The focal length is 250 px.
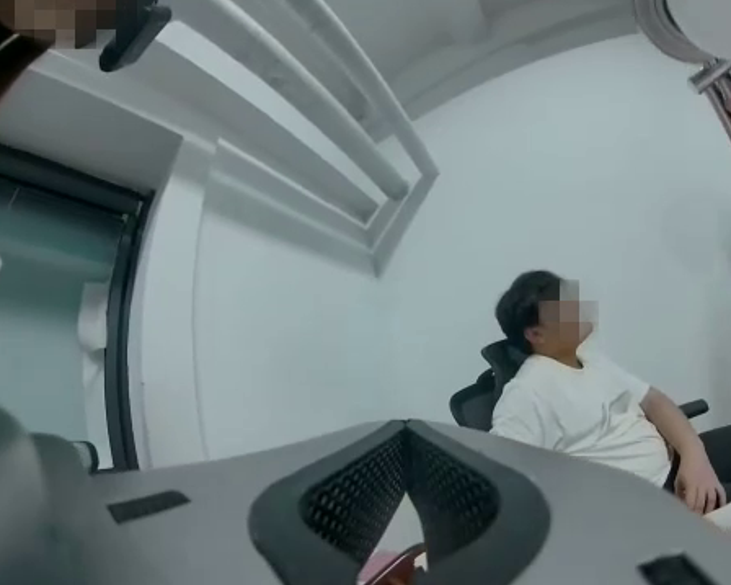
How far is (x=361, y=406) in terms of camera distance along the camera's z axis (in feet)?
2.855

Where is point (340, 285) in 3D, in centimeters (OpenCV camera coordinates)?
(-11.1, -3.2, 108.2)

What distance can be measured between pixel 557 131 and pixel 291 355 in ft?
5.140

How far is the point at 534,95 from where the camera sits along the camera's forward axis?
39.29 inches

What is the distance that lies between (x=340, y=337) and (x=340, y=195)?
0.803m

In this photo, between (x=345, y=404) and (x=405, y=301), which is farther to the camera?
(x=405, y=301)

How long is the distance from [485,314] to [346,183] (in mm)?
957

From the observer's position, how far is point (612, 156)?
28.42 inches

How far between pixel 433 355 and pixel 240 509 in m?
1.135

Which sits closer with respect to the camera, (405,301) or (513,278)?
(513,278)

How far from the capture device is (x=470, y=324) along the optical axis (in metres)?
1.017

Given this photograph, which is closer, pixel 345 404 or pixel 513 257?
pixel 345 404

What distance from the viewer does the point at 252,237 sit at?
31.03 inches

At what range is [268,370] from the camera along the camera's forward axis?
2.125ft

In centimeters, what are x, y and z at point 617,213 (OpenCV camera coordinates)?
(104.6, -35.4, 69.8)

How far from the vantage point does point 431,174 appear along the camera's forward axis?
1266 mm

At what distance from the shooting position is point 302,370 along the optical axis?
0.741m

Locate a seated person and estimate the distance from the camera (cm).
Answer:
(589,402), 40.9 cm
